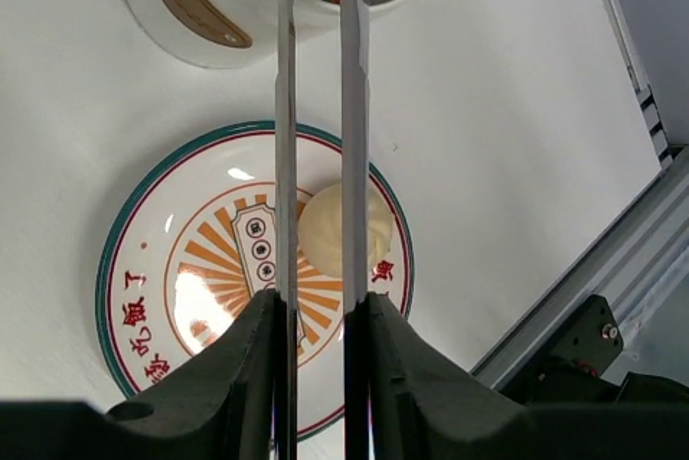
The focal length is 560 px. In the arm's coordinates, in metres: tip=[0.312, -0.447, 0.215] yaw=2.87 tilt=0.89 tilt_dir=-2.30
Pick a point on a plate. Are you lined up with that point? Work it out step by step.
Plate: pixel (189, 250)
Spot straight below the gripper: (165, 236)
Gap right in the image: about 0.015 m
Gap up in the image: about -0.008 m
Image right, in the arm's axes = (cos(yaw), sin(yaw)) = (cos(2.87), sin(2.87)) = (-0.963, 0.268)
Image up, in the arm's axes = (-sin(yaw), cos(yaw)) = (-0.268, -0.963)
Move = gap right * image right + gap up * image up = 0.015 * (-0.963, 0.268) + (-0.008) * (-0.268, -0.963) = (-0.012, 0.012) m
New position = tip + move = (0.312, -0.447) + (-0.012, 0.012) = (0.300, -0.435) m
Distance to move = sqrt((-0.012)^2 + 0.012^2) = 0.017 m
Lined up (within 0.02 m)? 0.017 < 0.02, so yes
